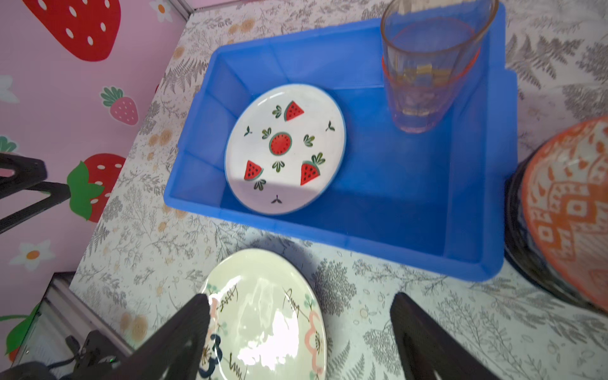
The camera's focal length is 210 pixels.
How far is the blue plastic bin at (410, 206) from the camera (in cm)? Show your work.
True size ~ 38.1 cm
Edges: (205, 74), (516, 150)
Apparent size = sqrt((516 - 205)**2 + (150 - 74)**2) = 320 px
Depth = focal length * true size / apparent size = 210 * 38.1 / 320 = 25.0 cm
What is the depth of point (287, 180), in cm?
32.8
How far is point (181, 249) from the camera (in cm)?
38.4
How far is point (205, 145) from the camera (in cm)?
33.7
